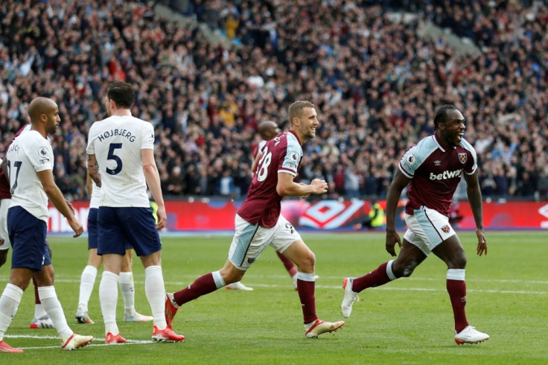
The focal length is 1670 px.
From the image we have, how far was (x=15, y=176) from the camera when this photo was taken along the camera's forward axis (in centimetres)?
1629

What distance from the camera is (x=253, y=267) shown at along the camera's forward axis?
116 ft

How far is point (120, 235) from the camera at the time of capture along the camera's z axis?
1684cm

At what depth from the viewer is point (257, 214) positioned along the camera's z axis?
57.8ft

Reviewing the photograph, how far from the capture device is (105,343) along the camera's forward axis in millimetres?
16773

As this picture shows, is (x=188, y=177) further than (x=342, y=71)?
No

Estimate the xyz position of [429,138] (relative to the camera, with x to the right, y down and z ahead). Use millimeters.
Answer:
(1654, -462, 17751)

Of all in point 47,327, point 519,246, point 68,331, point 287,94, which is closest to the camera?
point 68,331

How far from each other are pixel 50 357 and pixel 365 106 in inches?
2042

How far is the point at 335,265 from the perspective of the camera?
3492 centimetres

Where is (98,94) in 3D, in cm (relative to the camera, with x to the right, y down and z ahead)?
(-572, -285, 5462)

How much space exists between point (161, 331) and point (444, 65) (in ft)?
188

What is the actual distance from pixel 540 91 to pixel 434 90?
587 centimetres

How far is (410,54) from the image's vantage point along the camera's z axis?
2828 inches

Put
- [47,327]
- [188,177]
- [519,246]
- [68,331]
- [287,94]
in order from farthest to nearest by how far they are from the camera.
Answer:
[287,94]
[188,177]
[519,246]
[47,327]
[68,331]

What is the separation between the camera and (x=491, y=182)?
61639 millimetres

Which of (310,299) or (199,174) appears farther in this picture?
(199,174)

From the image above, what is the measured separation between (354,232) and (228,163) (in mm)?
4801

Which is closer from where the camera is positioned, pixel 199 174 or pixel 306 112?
pixel 306 112

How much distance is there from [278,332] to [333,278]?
11750 millimetres

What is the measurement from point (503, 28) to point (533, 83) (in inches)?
212

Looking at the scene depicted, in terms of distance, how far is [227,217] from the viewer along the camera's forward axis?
54.3 meters

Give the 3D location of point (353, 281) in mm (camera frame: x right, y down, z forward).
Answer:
(935, 1163, 19734)
